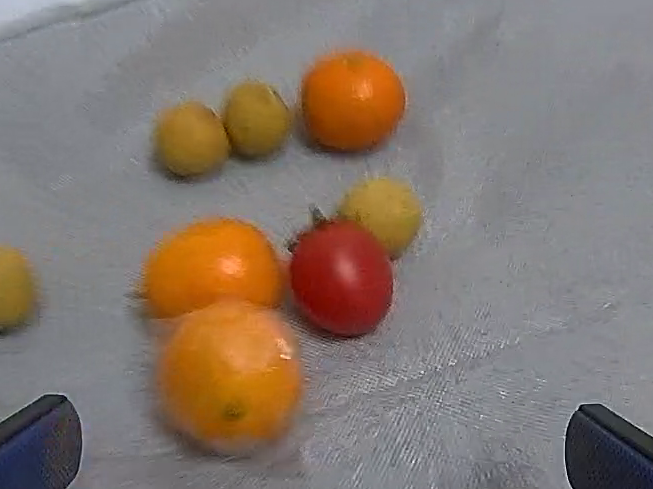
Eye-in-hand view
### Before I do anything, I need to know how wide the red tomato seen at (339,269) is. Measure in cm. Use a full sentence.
Edge to edge, the red tomato seen at (339,269) spans 2.8 cm.

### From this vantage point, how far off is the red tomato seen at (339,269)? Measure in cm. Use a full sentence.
Measured from the camera, the red tomato seen at (339,269) is 20.4 cm away.

